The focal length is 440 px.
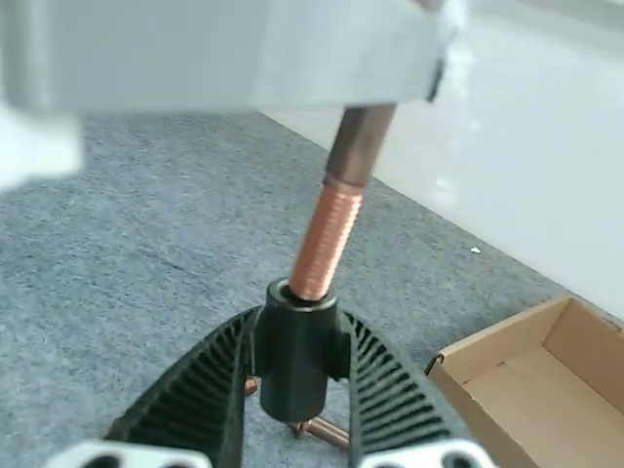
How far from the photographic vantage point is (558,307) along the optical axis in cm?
32.2

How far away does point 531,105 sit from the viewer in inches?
16.54

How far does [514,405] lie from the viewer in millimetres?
289

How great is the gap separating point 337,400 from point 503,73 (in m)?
0.348

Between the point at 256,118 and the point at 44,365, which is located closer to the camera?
the point at 44,365

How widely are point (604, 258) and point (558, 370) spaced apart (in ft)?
0.478

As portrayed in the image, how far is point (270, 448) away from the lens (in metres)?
0.226

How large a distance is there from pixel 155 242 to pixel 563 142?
1.218 ft

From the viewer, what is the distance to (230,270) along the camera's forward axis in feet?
1.102

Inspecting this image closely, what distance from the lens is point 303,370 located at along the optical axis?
11.2cm

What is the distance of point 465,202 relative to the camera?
1.604 feet

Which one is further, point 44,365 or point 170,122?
point 170,122

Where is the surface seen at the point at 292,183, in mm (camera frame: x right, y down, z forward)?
(-35, -56, 489)

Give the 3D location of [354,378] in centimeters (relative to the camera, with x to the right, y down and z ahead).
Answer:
(0.7, 3.1, 9.6)

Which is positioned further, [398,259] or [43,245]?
[398,259]

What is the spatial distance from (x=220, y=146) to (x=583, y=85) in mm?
379

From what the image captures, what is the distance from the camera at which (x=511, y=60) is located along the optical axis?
422mm
